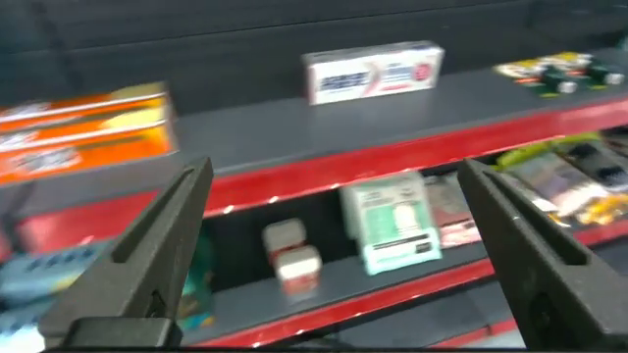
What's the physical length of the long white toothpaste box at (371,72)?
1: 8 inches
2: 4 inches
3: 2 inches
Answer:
1
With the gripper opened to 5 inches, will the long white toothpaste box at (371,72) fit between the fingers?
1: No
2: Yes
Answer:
2
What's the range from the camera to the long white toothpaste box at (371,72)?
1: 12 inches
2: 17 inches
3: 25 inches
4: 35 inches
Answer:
2
